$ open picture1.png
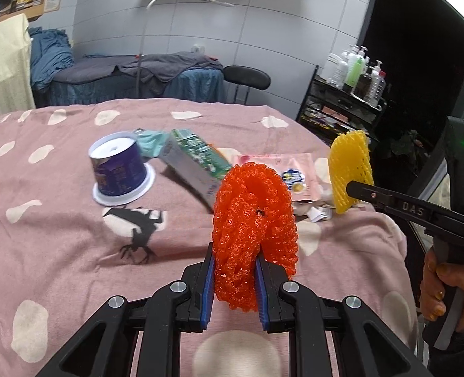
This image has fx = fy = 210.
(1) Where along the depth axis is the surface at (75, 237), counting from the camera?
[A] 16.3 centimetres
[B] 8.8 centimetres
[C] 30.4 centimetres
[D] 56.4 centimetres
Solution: A
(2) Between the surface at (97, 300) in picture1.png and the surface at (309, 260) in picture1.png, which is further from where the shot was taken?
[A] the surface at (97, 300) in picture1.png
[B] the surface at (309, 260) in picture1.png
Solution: B
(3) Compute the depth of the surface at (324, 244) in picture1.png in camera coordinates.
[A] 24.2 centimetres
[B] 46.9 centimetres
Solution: A
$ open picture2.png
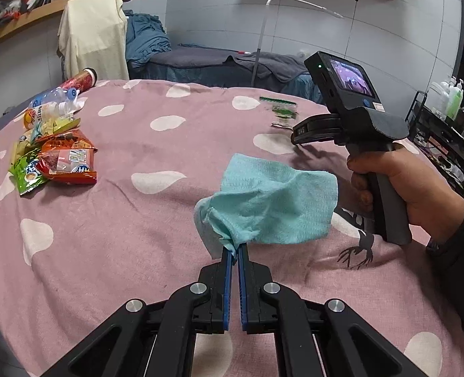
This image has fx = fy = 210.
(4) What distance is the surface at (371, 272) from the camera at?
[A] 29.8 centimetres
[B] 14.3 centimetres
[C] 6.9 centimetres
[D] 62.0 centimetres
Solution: B
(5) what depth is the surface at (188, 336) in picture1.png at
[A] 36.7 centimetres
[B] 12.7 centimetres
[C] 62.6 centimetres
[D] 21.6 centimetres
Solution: B
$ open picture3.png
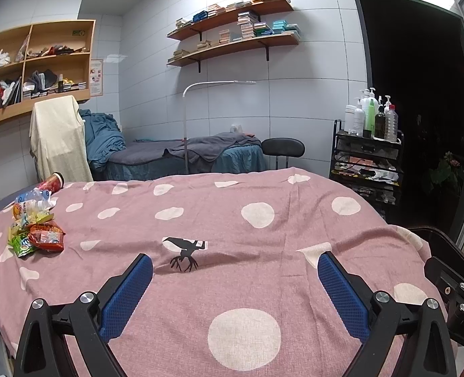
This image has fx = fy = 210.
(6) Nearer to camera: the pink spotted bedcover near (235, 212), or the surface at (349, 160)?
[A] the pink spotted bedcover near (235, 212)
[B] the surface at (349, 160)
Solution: A
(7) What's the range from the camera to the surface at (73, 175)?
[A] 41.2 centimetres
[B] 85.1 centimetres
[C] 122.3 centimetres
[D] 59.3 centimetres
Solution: C
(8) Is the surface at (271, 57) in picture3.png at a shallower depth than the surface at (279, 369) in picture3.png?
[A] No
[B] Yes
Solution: A
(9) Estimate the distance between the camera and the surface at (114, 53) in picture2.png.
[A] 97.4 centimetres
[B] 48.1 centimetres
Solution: A
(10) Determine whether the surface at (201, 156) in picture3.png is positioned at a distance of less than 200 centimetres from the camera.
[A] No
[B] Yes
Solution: B
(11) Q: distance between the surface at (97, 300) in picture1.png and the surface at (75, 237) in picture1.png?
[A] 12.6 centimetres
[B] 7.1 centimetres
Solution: B
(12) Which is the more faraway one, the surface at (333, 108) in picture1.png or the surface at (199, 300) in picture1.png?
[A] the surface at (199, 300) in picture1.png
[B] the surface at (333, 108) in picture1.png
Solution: B
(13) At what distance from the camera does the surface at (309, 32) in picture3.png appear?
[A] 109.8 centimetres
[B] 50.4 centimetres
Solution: A
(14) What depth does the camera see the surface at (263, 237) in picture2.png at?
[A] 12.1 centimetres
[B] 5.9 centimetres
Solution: A
